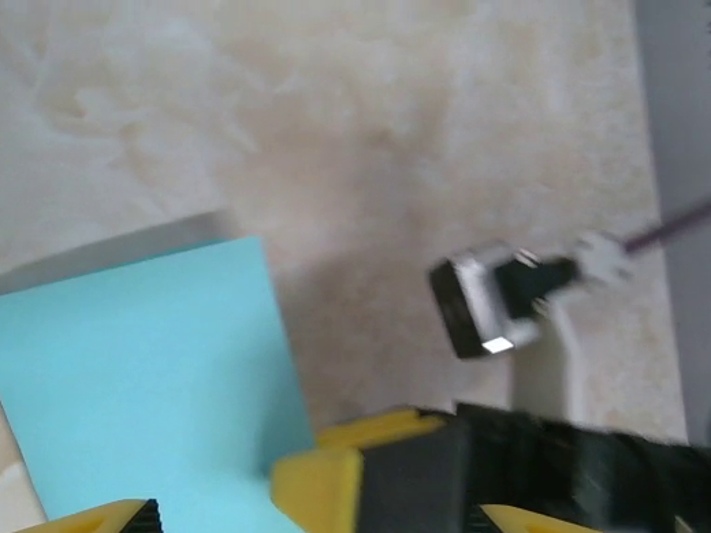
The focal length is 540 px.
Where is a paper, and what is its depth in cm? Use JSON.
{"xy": [145, 381], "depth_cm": 18.6}
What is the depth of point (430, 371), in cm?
29.1
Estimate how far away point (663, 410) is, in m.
0.518
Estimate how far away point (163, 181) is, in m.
0.197
